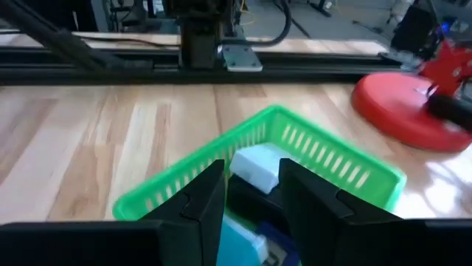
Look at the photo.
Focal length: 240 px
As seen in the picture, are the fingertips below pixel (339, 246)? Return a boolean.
False.
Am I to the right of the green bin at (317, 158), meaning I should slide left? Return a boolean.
false
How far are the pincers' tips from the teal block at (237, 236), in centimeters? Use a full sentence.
The teal block at (237, 236) is located 5.1 centimeters from the end effector's fingertips.
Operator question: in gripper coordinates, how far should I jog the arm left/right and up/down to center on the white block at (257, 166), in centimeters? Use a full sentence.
Aligning the claw with the white block at (257, 166) in gripper coordinates takes 0.4 centimeters to the right and 2.4 centimeters down.
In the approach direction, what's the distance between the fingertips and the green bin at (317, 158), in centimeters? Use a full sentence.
Projected onto the approach axis, the distance from the fingertips to the green bin at (317, 158) comes to 8.8 centimeters.
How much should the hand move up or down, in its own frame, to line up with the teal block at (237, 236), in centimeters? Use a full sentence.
The up/down move of the end effector in its own frame that lines it up with the teal block at (237, 236) is 4.8 centimeters down.
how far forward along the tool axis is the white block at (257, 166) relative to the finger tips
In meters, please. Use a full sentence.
The white block at (257, 166) lies ahead of the gripper tips, along the gripper axis, by 0.051 meters.
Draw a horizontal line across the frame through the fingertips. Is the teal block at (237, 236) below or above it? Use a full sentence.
In the frame, the teal block at (237, 236) is below the fingertips.
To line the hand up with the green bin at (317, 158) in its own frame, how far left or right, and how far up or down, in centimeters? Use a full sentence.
The in-plane displacement from the gripper axis to the green bin at (317, 158) amounts to 5.9 centimeters to the right and 3.7 centimeters down.
